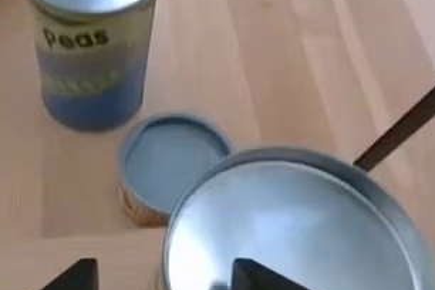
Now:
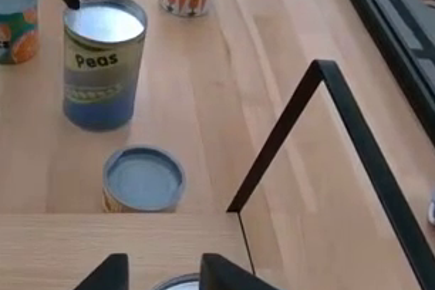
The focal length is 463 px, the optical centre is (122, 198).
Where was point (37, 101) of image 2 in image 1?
[20, 49]
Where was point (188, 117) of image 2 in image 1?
[228, 57]
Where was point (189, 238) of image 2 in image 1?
hidden
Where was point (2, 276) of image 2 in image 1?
out of view
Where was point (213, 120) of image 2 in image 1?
[263, 59]
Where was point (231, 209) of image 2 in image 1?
hidden
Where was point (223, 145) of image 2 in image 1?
[279, 96]
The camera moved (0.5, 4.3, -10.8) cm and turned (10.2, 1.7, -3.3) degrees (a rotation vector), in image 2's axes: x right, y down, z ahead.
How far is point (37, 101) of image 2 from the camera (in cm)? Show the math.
In image 1: (20, 49)
Lens distortion: small
Corrected for the turn = (20, 49) rotated by (-10.2, -1.7, 3.3) degrees = (16, 129)
Parallax in y = 129 − 101 = 28 px
Pixels from centre = 129 − 198 = -69 px
Depth = (focal length × move down − pixels from centre × move ahead) / parallax = (463 × 4.3 − (-69) × (-10.8)) / 28 = (1990.9 − 745.2) / 28 = 1245.7 / 28 = 44.5 cm
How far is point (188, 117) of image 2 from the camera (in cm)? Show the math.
In image 1: (228, 57)
Lens distortion: small
Corrected for the turn = (228, 57) rotated by (-10.2, -1.7, 3.3) degrees = (215, 149)
Parallax in y = 149 − 117 = 32 px
Pixels from centre = 149 − 198 = -49 px
Depth = (focal length × move down − pixels from centre × move ahead) / parallax = (463 × 4.3 − (-49) × (-10.8)) / 32 = (1990.9 − 529.2) / 32 = 1461.7 / 32 = 45.7 cm
